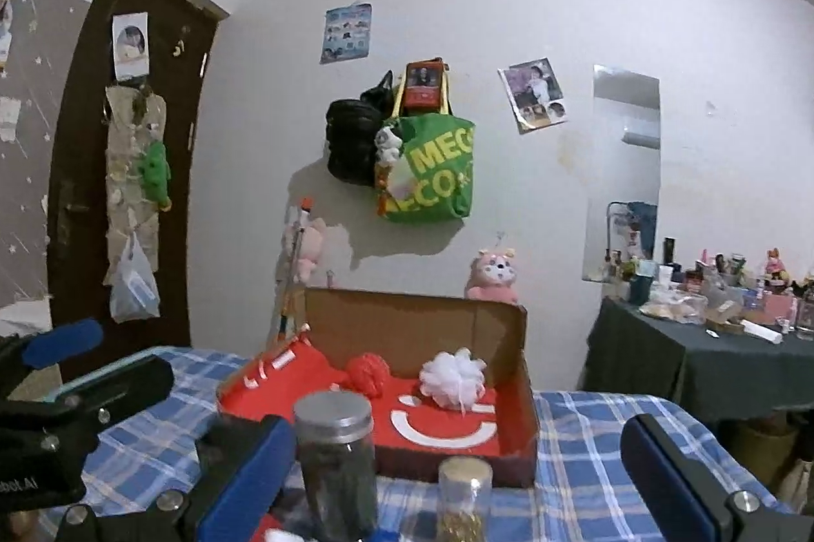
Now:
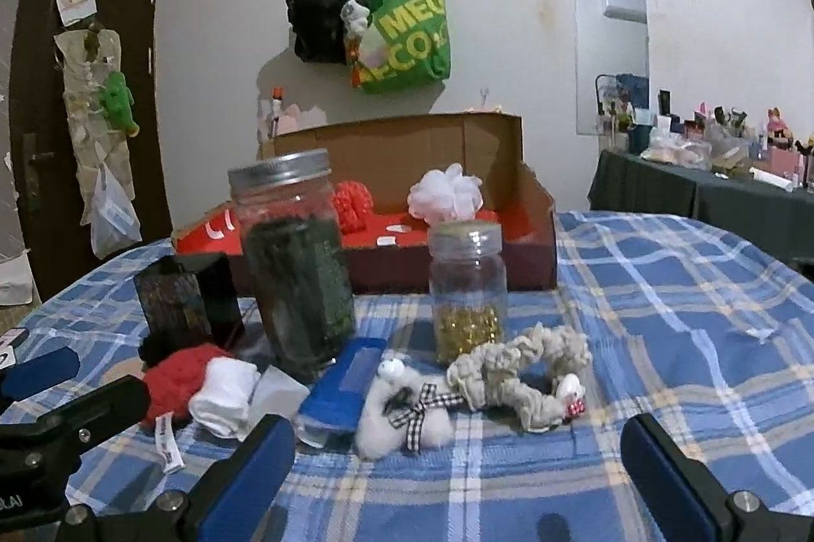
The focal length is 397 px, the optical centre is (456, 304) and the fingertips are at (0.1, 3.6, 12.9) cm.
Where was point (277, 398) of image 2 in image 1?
out of view
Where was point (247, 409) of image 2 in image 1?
out of view
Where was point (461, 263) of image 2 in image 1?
[460, 484]
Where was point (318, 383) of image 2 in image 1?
out of view
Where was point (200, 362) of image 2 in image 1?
[261, 532]
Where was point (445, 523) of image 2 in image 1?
out of view
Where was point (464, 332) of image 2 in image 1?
[457, 535]
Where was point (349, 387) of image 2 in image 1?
out of view
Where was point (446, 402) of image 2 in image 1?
out of view
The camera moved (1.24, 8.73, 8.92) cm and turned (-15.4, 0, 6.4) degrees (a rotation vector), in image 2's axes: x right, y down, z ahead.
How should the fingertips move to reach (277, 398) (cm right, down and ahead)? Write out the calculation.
Match in image 1: out of view, so can't triangulate
Depth ≈ 19.4 cm
Right of the camera ≈ -9.7 cm
Down from the camera ≈ 5.1 cm
From the fingertips = (right, down, depth) - fingertips = (-9.7, 5.1, 19.4) - (0.1, 3.6, 12.9) = (-9.8, 1.5, 6.5) cm
Would closing now pinch that exact spot? no
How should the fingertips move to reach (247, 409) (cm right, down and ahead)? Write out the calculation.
Match in image 1: out of view, so can't triangulate
Depth ≈ 17.5 cm
Right of the camera ≈ -10.6 cm
Down from the camera ≈ 5.3 cm
From the fingertips = (right, down, depth) - fingertips = (-10.6, 5.3, 17.5) - (0.1, 3.6, 12.9) = (-10.7, 1.7, 4.6) cm
Would closing now pinch that exact spot? no
